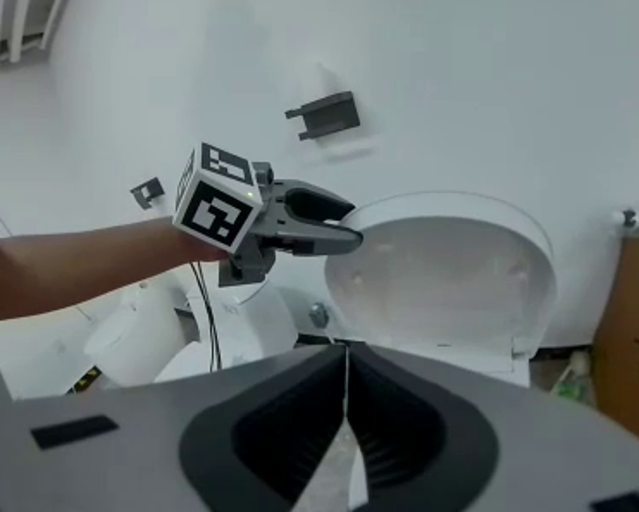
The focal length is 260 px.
[request] I wonder if point column 453, row 385 is further away from the camera than the small dark bracket at column 328, row 116.
[reply] No
[request] I wonder if point column 317, row 292 is further away from the camera than point column 236, row 261.
[reply] Yes
[request] I wonder if point column 495, row 147 is further away from the camera than point column 152, row 104.
[reply] No
[request] I wonder if point column 321, row 259 is further away from the camera than point column 391, row 209.
[reply] Yes
